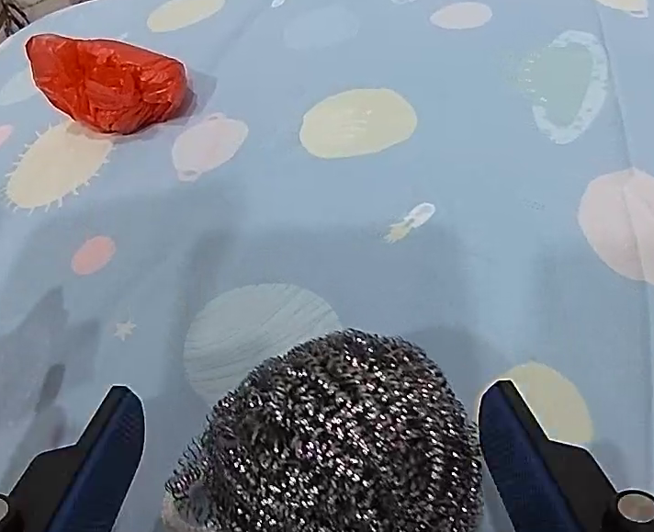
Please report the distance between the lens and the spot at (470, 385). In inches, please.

The estimated depth of the spot at (470, 385) from the camera is 5.9 inches.

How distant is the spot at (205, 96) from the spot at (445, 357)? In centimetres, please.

The distance separating the spot at (445, 357) and the spot at (205, 96) is roughly 17.4 centimetres.

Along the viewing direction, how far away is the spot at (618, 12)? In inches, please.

From the lens, the spot at (618, 12) is about 9.3 inches away.

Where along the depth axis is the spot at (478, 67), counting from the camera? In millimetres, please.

Along the camera's viewing axis, the spot at (478, 67) is 230 millimetres out.

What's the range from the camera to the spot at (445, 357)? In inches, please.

The distance between the lens and the spot at (445, 357) is 6.1 inches.

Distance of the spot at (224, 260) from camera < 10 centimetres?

no

